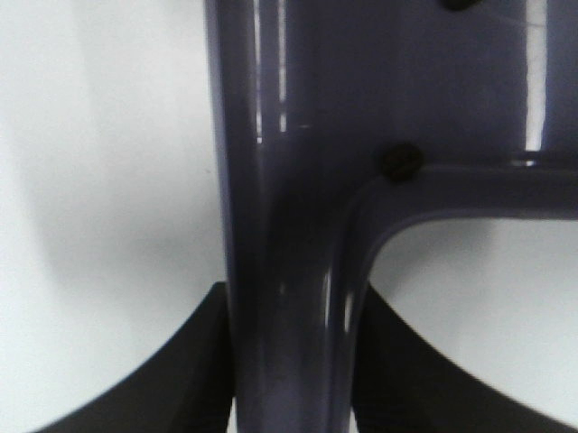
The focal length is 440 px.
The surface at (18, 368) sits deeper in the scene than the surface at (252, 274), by 2.4 cm.
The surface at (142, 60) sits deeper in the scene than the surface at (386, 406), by 2.6 cm.
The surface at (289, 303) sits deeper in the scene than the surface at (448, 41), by 2.4 cm.
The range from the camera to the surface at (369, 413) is 9.5 cm.
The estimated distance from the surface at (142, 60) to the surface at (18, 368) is 11.2 cm.
